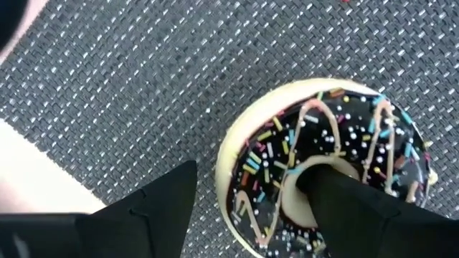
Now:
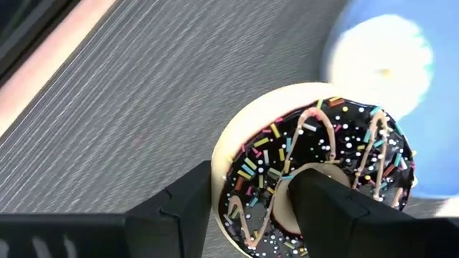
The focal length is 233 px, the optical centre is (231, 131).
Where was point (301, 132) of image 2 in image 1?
moved
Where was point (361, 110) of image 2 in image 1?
moved
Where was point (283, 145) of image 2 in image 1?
moved
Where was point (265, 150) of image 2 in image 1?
moved
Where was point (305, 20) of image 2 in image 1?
out of view
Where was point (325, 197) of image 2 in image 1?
on the gripper
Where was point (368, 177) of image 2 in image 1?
moved
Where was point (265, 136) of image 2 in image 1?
moved
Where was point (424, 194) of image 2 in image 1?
out of view
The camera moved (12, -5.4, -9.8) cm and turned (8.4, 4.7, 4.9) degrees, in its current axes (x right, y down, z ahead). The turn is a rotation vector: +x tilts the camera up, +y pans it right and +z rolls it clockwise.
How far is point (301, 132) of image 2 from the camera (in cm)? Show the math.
Same point in image 1: it moved, so can't triangulate
Estimated depth ≈ 8.6 cm
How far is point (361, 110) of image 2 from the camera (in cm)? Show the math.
Same point in image 1: it moved, so can't triangulate
Estimated depth ≈ 8.8 cm
